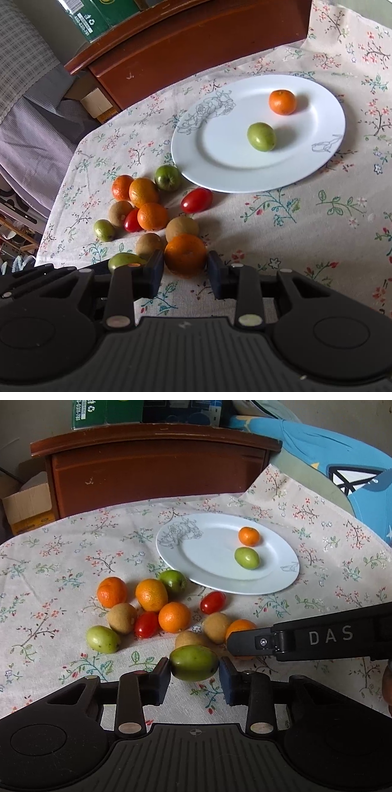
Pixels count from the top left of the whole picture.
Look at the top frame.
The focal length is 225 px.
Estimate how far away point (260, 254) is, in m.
0.164
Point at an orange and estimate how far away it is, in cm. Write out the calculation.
Pixel: (185, 254)
Edges: (179, 274), (191, 234)
Size in pixels = √((191 - 179)² + (274 - 234)²) = 42 px
True size ≈ 2.7 cm
Depth = focal length · true size / size in pixels = 225 · 2.7 / 42 = 14.5 cm
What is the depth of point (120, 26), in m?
0.270
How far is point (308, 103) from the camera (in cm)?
21.6
